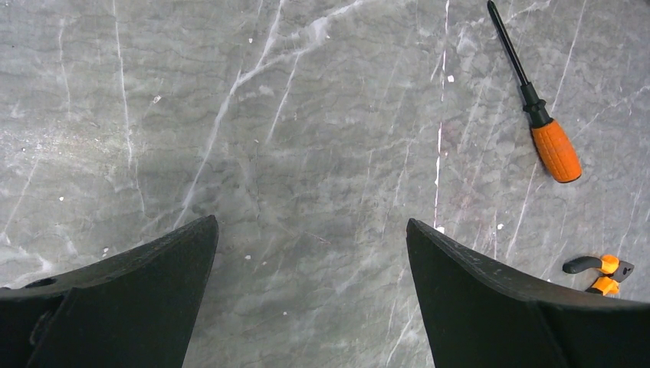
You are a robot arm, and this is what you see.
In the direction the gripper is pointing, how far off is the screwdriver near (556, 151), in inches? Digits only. 5.6
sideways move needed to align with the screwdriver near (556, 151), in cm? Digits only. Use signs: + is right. 22.4
